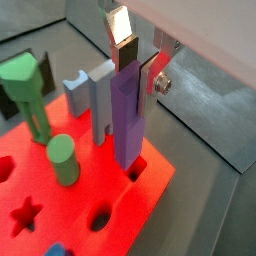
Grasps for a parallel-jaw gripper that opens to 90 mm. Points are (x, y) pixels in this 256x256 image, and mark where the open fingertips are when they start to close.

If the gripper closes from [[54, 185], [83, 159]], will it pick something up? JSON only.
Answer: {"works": true}

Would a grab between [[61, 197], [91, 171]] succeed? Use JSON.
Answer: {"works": false, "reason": "slips"}

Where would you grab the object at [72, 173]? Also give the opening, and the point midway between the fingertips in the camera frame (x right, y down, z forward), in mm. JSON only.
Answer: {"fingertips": [[45, 175], [84, 154]], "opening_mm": 54, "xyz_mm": [-82, 36, 217]}

